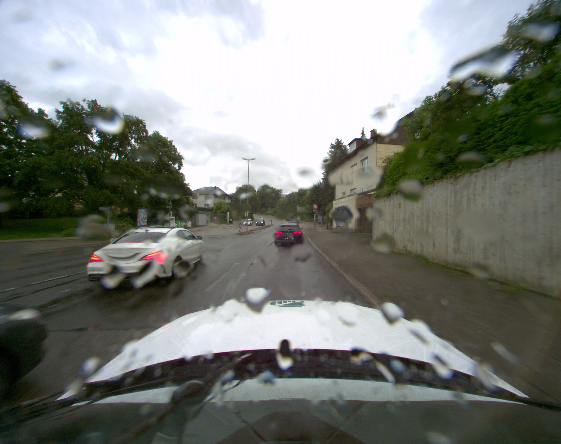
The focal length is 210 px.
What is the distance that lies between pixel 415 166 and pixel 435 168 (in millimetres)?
1576

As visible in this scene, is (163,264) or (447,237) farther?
(447,237)

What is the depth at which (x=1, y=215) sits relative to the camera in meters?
27.2

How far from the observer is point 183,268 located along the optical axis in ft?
20.1

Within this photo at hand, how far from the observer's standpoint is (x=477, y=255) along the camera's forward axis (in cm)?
527

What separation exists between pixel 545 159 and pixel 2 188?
42.7 meters

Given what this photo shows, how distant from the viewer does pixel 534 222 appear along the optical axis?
4.05 metres

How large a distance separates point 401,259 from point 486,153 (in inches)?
152

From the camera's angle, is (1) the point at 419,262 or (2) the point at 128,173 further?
(2) the point at 128,173

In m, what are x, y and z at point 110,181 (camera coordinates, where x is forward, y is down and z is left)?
(26.39, -4.90, 21.86)

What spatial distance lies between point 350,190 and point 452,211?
20231 millimetres

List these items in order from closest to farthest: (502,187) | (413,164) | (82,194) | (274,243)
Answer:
1. (502,187)
2. (413,164)
3. (274,243)
4. (82,194)

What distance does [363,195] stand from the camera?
65.0 feet

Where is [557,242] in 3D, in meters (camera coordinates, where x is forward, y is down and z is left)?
(3.71, 0.37, -4.82)

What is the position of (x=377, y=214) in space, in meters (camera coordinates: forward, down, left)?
(11.56, -0.32, -5.13)

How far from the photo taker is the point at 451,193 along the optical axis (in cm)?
618

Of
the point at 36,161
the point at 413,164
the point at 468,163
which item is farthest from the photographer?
the point at 36,161

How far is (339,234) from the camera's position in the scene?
19.4 m

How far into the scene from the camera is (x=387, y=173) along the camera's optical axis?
37.6 ft

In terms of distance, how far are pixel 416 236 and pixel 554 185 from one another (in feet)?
14.1

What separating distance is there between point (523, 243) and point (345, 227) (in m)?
18.1

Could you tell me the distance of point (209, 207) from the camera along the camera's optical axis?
2524 inches

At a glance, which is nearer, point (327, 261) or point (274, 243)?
point (327, 261)
